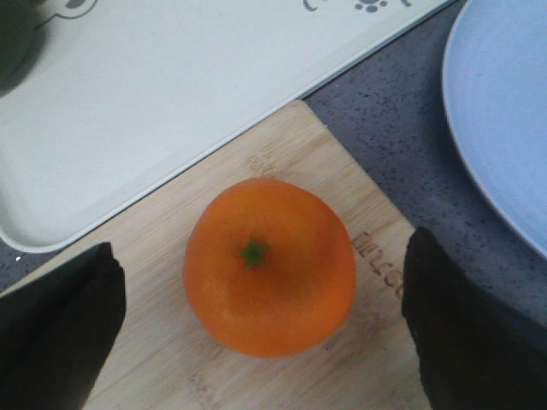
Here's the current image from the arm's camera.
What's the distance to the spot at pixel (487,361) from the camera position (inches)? Close to 2.9 in.
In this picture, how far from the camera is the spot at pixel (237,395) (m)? I'd estimate 0.200 m.
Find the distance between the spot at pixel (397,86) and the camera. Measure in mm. 269 mm, roughly.
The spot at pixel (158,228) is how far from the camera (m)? Maybe 0.232 m.
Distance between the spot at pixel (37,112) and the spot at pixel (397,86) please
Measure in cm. Approximately 24.0 cm.
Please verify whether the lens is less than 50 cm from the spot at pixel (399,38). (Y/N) Y.
